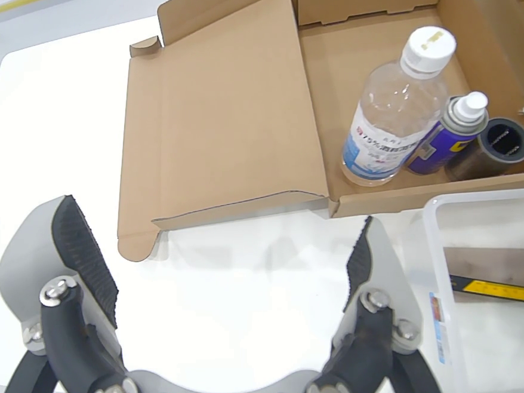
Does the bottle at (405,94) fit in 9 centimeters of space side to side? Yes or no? yes
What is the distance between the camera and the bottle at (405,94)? 21.2 centimeters
